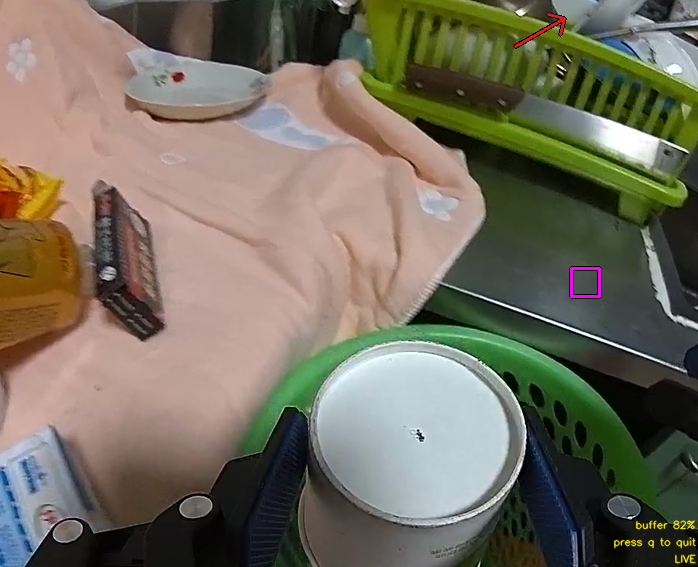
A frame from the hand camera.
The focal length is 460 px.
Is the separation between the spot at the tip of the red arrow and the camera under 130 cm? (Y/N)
Y.
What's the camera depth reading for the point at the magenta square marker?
35.3 cm.
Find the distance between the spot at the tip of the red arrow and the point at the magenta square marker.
50.8 cm.
